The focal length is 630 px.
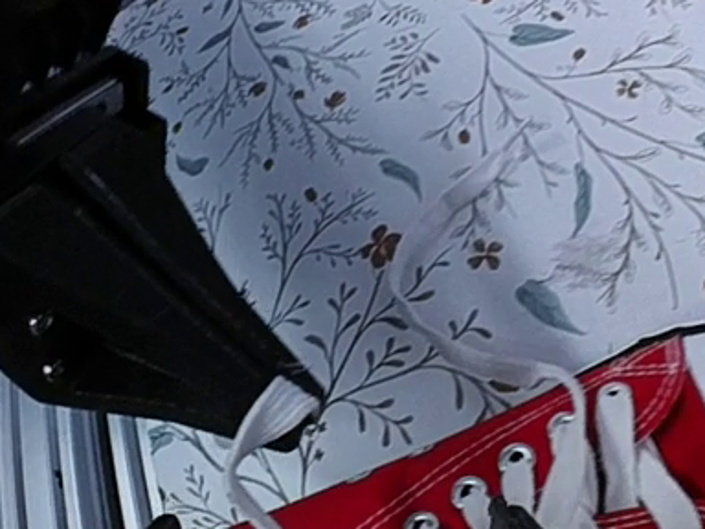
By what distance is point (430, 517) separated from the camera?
0.160 meters

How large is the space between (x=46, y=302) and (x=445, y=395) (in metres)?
0.153

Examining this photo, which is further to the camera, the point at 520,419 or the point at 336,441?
the point at 336,441

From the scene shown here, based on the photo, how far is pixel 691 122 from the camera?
0.778ft

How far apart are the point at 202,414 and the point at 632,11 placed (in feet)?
0.900

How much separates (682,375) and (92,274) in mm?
151

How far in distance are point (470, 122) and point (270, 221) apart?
0.107 m

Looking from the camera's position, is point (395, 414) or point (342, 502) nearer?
point (342, 502)

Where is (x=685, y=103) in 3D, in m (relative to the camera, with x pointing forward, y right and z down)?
(0.242, 0.147, -0.068)

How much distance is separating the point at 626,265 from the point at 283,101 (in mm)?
206

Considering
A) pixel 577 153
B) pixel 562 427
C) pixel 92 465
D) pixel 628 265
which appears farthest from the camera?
pixel 92 465

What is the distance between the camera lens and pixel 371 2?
355mm

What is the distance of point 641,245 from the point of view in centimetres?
22.4

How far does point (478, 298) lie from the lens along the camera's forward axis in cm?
24.2

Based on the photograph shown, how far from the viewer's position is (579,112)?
262 mm

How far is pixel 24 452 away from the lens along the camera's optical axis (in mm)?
293

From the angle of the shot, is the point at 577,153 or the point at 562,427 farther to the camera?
the point at 577,153

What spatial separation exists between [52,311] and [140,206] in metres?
0.029

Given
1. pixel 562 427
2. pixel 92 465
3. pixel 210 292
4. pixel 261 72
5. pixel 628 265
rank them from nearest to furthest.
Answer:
1. pixel 210 292
2. pixel 562 427
3. pixel 628 265
4. pixel 92 465
5. pixel 261 72

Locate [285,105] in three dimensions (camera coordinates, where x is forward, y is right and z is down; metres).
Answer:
(0.339, -0.037, -0.088)

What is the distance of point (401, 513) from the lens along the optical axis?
0.538 feet

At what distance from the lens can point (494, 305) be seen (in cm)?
23.8

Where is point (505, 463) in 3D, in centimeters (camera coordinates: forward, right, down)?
(16.2, 4.2, 5.5)
